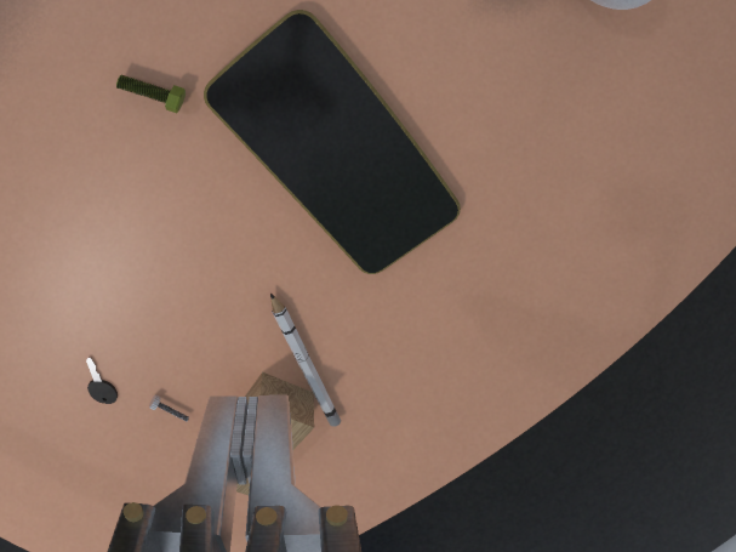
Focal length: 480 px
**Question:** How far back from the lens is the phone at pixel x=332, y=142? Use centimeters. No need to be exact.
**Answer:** 25

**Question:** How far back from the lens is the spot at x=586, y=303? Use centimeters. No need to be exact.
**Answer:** 34

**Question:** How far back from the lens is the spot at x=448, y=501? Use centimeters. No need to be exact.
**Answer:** 158

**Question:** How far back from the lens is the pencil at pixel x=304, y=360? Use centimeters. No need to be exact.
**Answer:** 32

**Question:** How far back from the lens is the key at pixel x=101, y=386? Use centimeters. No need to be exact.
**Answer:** 33

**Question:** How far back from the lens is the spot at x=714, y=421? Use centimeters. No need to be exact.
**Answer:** 161

